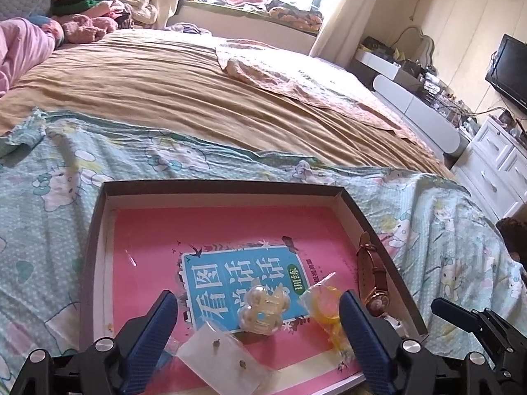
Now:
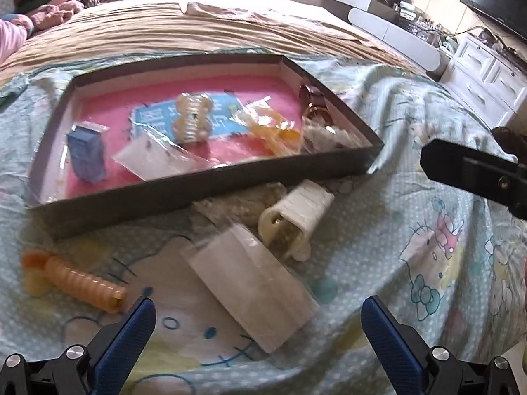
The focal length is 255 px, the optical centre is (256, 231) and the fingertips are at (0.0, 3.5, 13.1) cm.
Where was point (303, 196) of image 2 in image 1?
out of view
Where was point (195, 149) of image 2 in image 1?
[262, 344]
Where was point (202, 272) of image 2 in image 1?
out of view
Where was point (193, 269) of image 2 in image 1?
out of view
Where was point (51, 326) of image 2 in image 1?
out of view
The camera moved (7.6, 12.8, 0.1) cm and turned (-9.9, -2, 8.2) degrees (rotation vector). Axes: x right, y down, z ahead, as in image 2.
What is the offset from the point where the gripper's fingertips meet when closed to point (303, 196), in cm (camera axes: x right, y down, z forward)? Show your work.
In image 1: out of view, so can't triangulate
Estimated depth ≈ 16.4 cm
Right of the camera = (x − centre x) × depth / focal length = (303 − 256) × 16.4 / 255 = 3.0 cm
Down from the camera = (y − centre y) × depth / focal length = (196 − 231) × 16.4 / 255 = -2.3 cm
From the fingertips = (right, down, depth) − fingertips = (3.0, -2.3, 16.4) − (0.0, 3.5, 13.1) = (3.0, -5.8, 3.3) cm
Between the fingers? no
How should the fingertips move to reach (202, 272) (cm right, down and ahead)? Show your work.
In image 1: out of view, so can't triangulate
Estimated depth ≈ 13.8 cm
Right of the camera = (x − centre x) × depth / focal length = (202 − 256) × 13.8 / 255 = -2.9 cm
Down from the camera = (y − centre y) × depth / focal length = (272 − 231) × 13.8 / 255 = 2.2 cm
From the fingertips = (right, down, depth) − fingertips = (-2.9, 2.2, 13.8) − (0.0, 3.5, 13.1) = (-2.9, -1.3, 0.7) cm
Between the fingers? maybe
